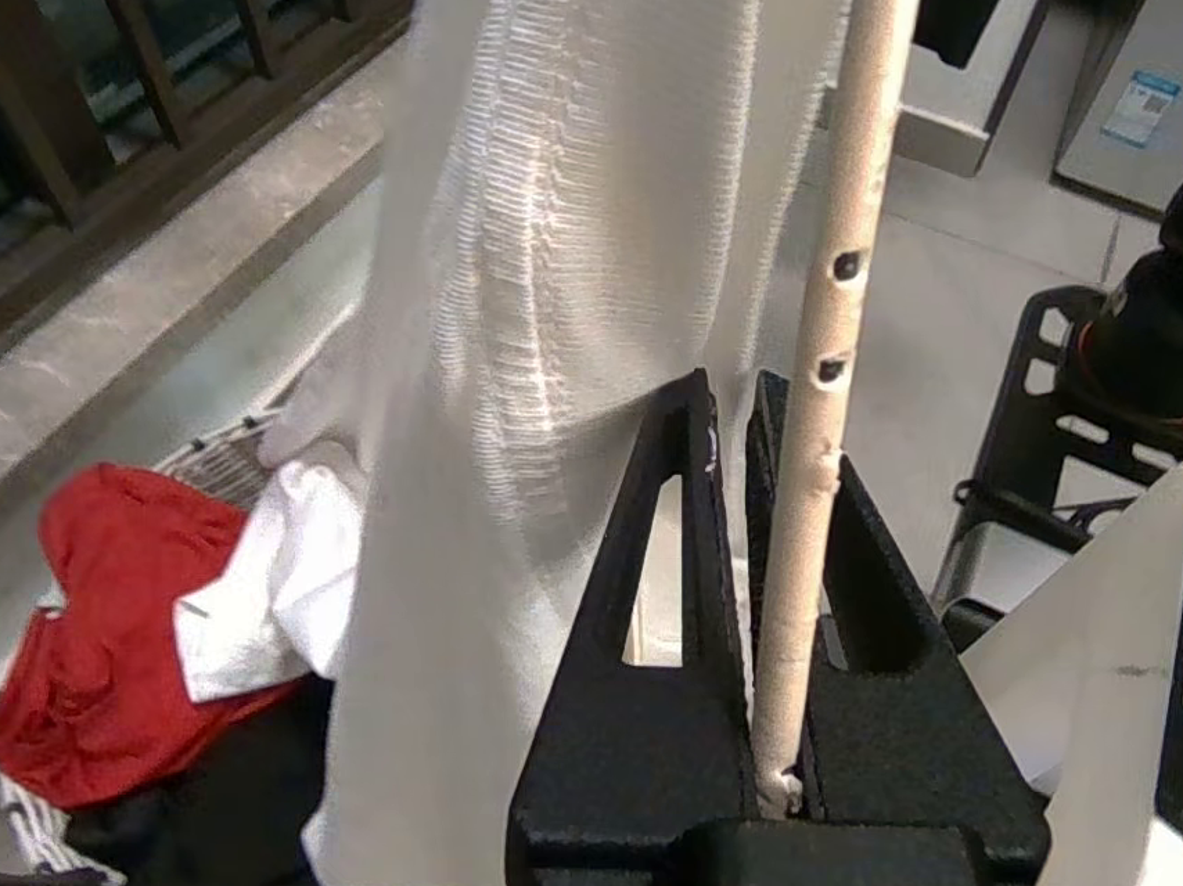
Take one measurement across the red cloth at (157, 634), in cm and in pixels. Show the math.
Actual size ≈ 19.2 cm
Edges: (113, 797), (197, 492)
Size in the image = sqrt((197 - 113)^2 + (797 - 492)^2) = 316 px
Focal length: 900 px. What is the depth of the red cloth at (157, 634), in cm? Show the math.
Distance from the camera = focal length * actual size / size in the image = 900 * 19.2 / 316 = 54.7 cm
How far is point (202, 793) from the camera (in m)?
0.54
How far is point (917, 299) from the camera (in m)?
1.34
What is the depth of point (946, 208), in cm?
146.8
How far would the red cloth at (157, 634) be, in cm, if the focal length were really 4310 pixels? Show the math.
Distance from the camera = focal length * actual size / size in the image = 4310 * 19.2 / 316 = 261.9 cm
